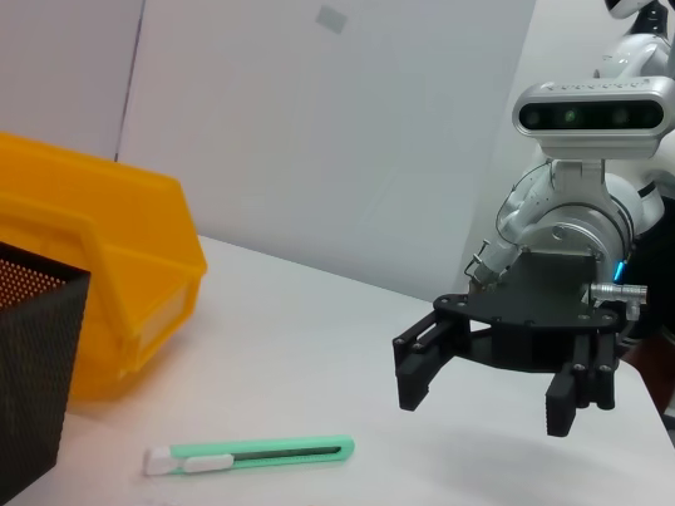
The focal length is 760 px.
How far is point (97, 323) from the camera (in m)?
0.440
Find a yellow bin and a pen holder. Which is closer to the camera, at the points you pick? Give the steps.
Yellow bin: at (109, 219), depth ~ 56.0 cm
Pen holder: at (40, 339), depth ~ 35.4 cm
Comparison: 35.4 < 56.0
Closer: pen holder
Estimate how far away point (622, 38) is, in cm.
201.3
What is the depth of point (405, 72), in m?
0.817
